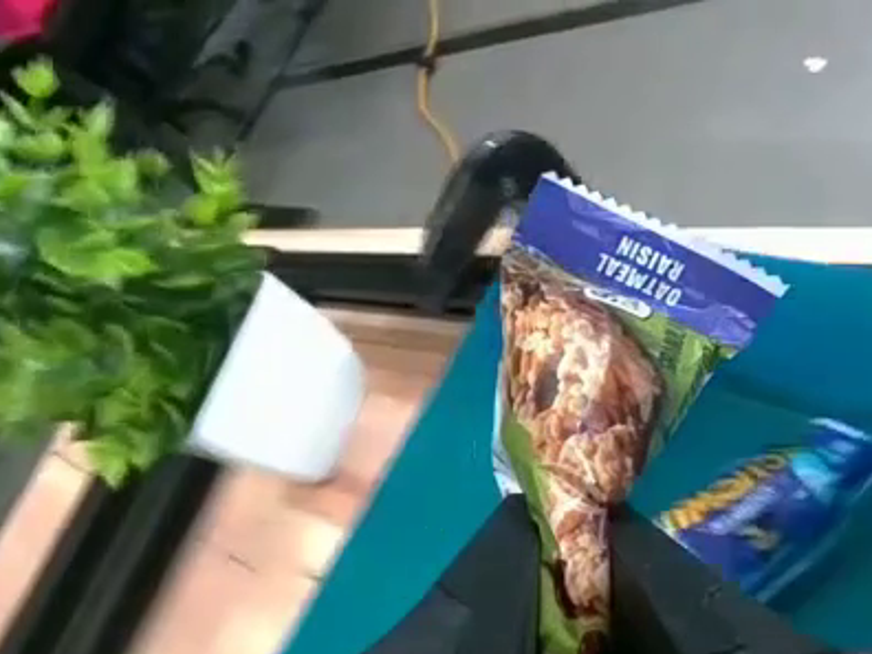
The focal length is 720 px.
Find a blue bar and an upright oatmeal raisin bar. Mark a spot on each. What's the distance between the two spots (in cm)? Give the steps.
Blue bar: pixel (765, 496), depth ≈ 16.7 cm
Upright oatmeal raisin bar: pixel (597, 379), depth ≈ 10.2 cm
Difference across the image ≈ 5.6 cm
Depth difference = 16.7 - 10.2 = 6.5 cm
Straight-line distance = √(difference across the image² + depth difference²) = √(5.6² + 6.5²) = 8.6 cm
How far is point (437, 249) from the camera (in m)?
0.262
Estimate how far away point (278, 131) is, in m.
2.382
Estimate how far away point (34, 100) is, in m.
0.201
